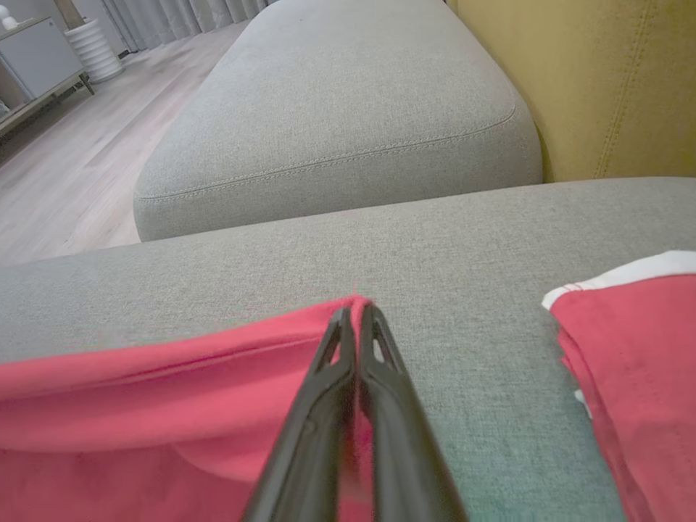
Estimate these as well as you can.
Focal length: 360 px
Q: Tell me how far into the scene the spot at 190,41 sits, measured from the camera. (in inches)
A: 117.8
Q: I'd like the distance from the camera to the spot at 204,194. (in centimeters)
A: 46.0
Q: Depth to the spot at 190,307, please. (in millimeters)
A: 237
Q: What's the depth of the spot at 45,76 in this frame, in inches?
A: 85.5
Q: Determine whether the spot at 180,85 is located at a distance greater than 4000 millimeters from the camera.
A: Nope.
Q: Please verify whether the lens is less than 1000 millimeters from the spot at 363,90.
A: Yep.
